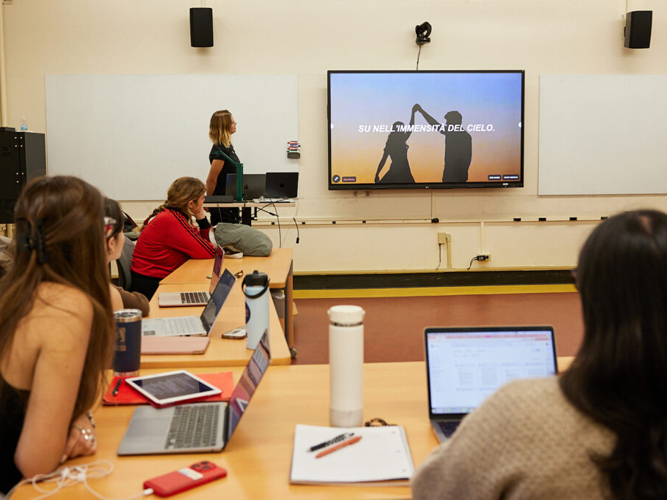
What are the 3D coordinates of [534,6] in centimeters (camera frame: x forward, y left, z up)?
(696, -207, 251)

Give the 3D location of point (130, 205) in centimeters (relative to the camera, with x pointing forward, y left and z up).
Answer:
(679, 204, 45)

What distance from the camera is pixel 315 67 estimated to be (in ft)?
22.3

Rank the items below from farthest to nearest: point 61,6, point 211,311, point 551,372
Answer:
point 61,6 → point 211,311 → point 551,372

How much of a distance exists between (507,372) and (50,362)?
106 centimetres

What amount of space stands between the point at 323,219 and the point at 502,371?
5385mm

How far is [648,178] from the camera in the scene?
7220mm

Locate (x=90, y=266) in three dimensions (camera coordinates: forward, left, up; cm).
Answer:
(157, 57, -4)

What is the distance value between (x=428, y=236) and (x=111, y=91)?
353cm

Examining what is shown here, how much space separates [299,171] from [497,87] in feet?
7.16

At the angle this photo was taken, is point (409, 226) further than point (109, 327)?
Yes

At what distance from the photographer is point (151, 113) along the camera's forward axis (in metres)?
6.72

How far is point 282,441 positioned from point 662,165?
681cm

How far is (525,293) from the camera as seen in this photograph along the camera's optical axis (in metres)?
6.81

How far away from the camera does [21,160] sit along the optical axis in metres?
5.96

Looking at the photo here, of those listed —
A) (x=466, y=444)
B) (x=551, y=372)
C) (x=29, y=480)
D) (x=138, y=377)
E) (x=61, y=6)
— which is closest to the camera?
(x=466, y=444)

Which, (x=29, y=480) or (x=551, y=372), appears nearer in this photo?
(x=29, y=480)

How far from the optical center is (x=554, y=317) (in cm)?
574

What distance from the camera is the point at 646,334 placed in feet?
3.13

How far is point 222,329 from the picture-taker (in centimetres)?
268

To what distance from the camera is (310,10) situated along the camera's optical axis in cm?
676

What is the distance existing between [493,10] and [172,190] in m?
4.25

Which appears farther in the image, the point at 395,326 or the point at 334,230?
the point at 334,230
